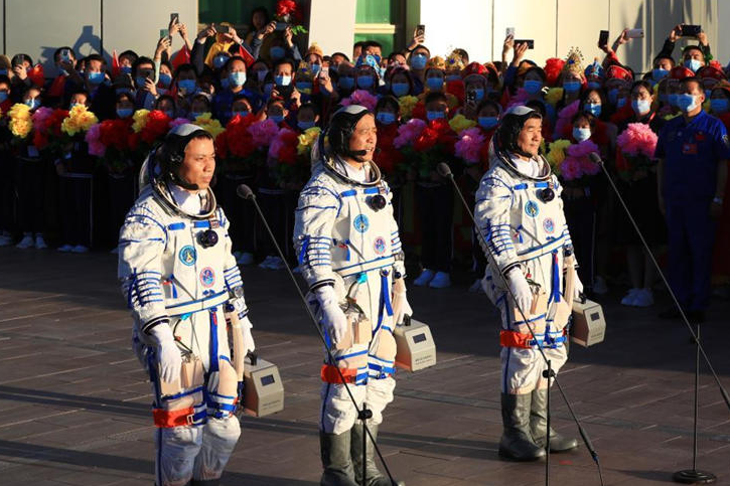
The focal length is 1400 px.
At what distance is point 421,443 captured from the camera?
920 cm

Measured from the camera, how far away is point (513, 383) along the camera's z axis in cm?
878

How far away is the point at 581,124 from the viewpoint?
14309mm

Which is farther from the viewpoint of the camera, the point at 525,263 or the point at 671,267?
the point at 671,267

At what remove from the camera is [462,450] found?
9.00m

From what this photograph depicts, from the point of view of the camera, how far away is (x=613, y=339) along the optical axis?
41.6 feet

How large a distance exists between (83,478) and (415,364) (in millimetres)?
2099

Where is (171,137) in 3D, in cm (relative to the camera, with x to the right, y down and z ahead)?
(-95, -52, 690)

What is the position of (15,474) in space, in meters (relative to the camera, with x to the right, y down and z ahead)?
(-2.11, 1.40, 8.47)

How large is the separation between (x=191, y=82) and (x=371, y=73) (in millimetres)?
2592

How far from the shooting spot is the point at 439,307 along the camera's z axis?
1437 cm

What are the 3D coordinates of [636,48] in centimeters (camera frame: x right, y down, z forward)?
(573, -409, 2958)

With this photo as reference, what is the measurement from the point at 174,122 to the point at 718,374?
8242 mm

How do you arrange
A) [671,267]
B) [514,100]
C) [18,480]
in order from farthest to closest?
[514,100] → [671,267] → [18,480]

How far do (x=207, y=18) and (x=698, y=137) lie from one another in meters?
12.9

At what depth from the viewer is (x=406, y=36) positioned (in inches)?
995

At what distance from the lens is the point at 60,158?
18331mm

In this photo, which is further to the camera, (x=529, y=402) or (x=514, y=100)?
(x=514, y=100)

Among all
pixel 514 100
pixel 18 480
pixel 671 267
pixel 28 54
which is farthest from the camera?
pixel 28 54

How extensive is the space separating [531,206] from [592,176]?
6.00 metres

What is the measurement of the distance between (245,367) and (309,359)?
15.4ft

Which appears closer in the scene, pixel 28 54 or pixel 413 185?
pixel 413 185

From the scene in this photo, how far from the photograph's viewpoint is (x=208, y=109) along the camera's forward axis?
17276 millimetres
